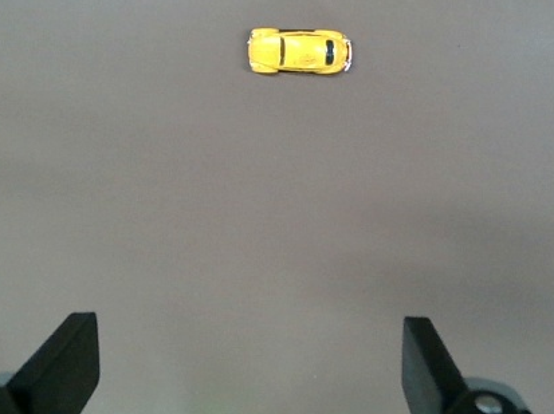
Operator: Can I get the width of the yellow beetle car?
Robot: 4.3 cm
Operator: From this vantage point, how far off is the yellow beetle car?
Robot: 54.0 cm
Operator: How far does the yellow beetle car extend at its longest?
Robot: 10.7 cm
